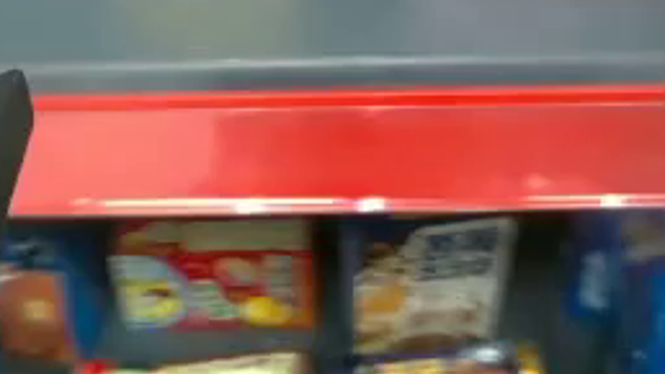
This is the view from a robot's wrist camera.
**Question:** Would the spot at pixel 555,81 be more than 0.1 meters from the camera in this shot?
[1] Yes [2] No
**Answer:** 1

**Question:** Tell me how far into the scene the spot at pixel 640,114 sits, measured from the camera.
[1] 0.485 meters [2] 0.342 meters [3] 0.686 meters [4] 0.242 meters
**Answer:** 4

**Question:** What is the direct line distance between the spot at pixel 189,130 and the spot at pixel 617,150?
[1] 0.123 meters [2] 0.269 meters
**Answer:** 1

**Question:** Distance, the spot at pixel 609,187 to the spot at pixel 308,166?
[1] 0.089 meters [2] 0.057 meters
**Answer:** 1

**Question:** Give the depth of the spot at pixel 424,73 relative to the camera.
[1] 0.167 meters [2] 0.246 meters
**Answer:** 2

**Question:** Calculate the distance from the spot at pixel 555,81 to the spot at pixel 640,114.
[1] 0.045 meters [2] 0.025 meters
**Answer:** 2

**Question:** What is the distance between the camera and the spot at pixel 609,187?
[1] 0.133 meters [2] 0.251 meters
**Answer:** 2

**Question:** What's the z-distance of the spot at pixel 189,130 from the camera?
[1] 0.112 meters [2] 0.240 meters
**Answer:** 2

